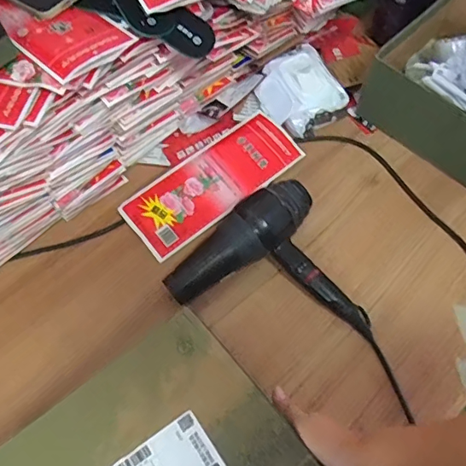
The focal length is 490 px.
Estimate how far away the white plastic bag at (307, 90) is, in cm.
83.2
